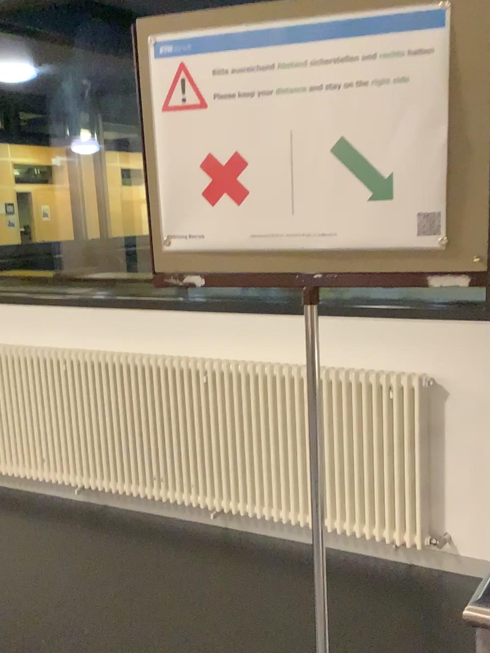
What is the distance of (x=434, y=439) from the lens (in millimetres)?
3246

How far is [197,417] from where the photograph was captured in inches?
148

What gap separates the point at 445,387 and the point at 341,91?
7.63 feet

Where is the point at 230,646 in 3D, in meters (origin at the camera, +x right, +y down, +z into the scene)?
(-0.05, 1.13, 2.75)

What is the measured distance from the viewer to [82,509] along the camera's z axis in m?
4.13

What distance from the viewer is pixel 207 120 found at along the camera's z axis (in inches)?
44.4

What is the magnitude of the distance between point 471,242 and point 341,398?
7.69ft

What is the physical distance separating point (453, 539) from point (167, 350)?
1.56 metres

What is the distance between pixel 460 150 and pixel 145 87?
17.6 inches

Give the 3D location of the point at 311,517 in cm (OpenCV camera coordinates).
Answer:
(28, 81, 330)

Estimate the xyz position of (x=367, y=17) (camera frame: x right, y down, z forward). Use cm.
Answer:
(16, -40, 103)

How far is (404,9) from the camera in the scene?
3.34 ft

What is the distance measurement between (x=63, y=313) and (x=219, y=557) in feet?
5.09

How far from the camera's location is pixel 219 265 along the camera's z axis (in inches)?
45.9

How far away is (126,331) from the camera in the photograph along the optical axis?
157 inches

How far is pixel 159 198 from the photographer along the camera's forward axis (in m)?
1.18

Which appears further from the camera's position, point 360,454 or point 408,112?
point 360,454

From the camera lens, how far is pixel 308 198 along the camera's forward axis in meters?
1.09

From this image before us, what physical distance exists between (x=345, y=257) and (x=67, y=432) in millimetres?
3347
